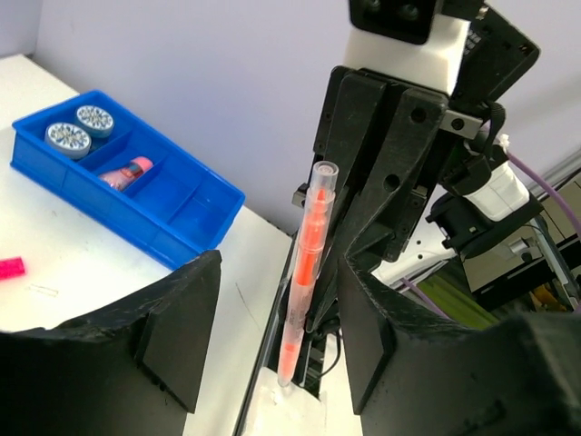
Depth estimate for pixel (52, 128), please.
556 mm
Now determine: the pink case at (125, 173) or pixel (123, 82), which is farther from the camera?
Pixel (123, 82)
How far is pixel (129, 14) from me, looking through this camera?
686 mm
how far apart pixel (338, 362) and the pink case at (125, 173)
540 mm
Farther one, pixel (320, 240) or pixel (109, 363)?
Pixel (320, 240)
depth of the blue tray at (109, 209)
564 mm
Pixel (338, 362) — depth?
711 mm
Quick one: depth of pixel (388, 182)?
176 mm
